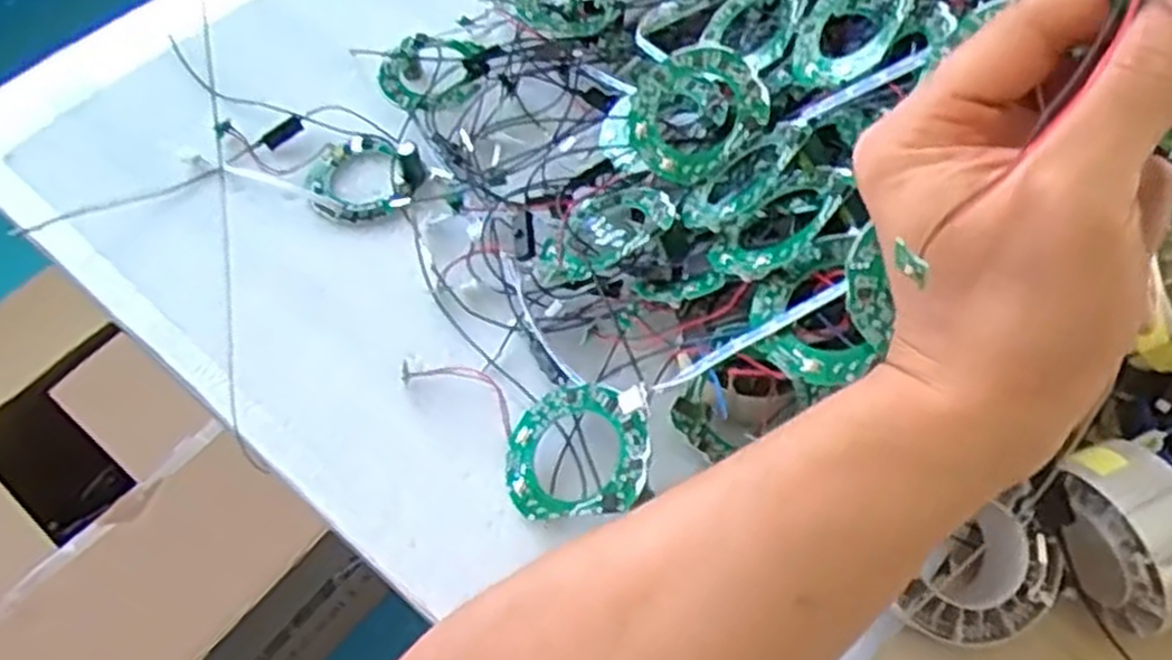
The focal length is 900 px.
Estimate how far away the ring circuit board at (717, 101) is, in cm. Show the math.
Opposite edges: (639, 158), (746, 63)
Actual size ≈ 6.9 cm
Apparent size = sqrt((746 - 639)^2 + (158 - 63)^2) = 143 px
Distance = focal length * actual size / apparent size = 900 * 6.9 / 143 = 43.4 cm
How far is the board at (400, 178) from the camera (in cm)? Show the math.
Opposite edges: (305, 178), (427, 178)
Actual size ≈ 6.7 cm
Apparent size = 427 - 305 = 122 px
Distance = focal length * actual size / apparent size = 900 * 6.7 / 122 = 49.4 cm
